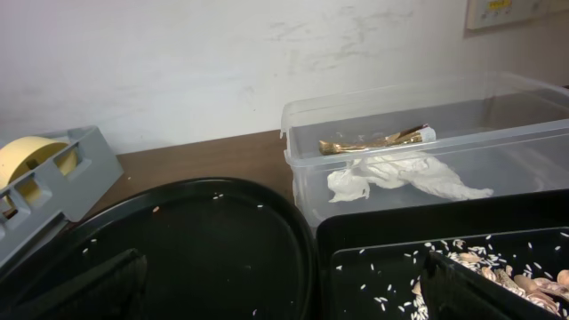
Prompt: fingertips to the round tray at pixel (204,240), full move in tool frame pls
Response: Left by 3.9 inches; down by 6.7 inches; forward by 8.4 inches

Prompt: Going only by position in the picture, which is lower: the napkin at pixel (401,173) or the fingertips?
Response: The fingertips

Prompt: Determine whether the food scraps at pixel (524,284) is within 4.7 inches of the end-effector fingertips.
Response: No

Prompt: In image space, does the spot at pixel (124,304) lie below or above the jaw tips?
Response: Below

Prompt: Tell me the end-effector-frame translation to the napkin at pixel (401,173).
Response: Right by 6.1 inches; down by 4.0 inches; forward by 10.4 inches

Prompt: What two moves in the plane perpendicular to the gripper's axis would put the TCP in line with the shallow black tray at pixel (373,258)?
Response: Right by 3.6 inches; down by 5.6 inches

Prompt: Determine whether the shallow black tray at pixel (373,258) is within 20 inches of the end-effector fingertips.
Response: Yes

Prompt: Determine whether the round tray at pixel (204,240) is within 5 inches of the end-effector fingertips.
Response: No

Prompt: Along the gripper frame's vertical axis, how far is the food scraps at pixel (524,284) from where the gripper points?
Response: Down by 4.8 inches

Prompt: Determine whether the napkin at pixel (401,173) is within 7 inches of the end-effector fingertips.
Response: No

